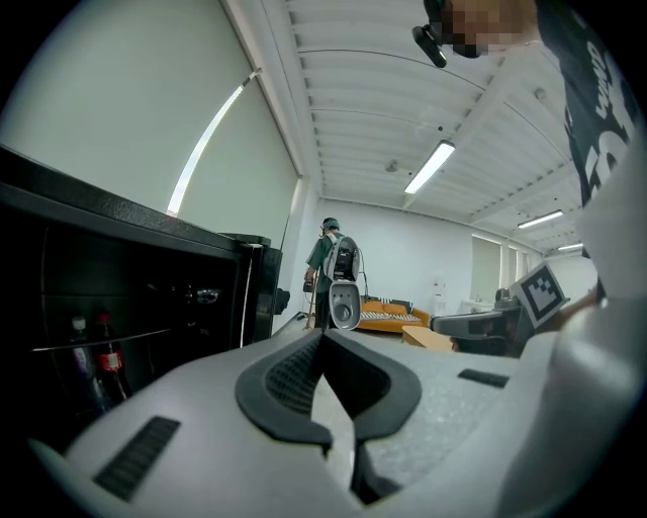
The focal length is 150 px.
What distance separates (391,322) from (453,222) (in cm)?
299.6

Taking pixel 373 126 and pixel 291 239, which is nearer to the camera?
pixel 373 126

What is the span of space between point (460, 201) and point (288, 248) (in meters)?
3.716

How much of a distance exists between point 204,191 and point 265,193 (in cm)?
80.6

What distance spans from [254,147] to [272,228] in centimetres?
96.5

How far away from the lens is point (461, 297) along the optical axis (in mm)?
2844

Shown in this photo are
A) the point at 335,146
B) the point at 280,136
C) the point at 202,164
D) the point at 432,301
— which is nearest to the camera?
the point at 202,164

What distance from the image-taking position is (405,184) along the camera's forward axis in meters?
2.606

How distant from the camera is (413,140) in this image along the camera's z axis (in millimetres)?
1557

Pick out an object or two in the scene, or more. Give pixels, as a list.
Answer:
- red label (106, 359)

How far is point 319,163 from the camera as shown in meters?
2.484

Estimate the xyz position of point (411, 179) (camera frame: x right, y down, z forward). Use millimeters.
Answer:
(1339, -1144, 1952)

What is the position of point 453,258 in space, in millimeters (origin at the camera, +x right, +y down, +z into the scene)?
(3143, 63, 3001)

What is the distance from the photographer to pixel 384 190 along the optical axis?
299.1 cm

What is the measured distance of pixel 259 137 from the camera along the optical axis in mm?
1156

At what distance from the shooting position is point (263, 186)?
4.809 ft

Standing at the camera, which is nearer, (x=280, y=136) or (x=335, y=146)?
(x=280, y=136)

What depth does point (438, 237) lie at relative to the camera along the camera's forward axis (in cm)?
311.3
